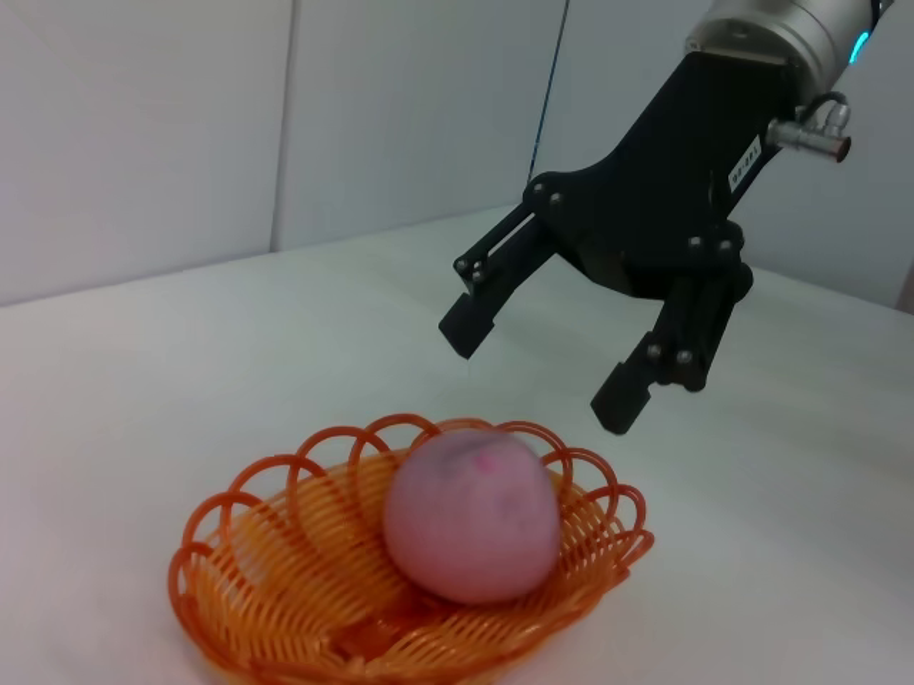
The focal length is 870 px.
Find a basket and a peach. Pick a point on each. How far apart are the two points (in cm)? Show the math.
Basket: at (259, 572), depth ≈ 28.3 cm
Peach: at (470, 518), depth ≈ 28.7 cm
Difference in the image plane ≈ 7.1 cm
Depth difference = 28.7 − 28.3 = 0.4 cm
Straight-line distance = √(difference in the image plane² + depth difference²) = √(7.1² + 0.4²) = 7.1 cm
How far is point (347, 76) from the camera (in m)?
0.622
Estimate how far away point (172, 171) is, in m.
0.529
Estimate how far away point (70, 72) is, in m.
0.452
